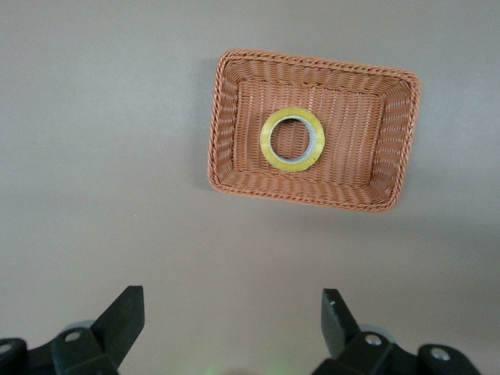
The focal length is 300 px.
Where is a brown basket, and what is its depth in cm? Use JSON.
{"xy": [365, 105], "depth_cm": 56.1}
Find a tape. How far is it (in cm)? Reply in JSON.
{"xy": [295, 164], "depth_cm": 55.8}
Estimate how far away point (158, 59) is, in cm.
56.1
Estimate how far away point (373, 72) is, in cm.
49.6
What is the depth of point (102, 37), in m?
0.556
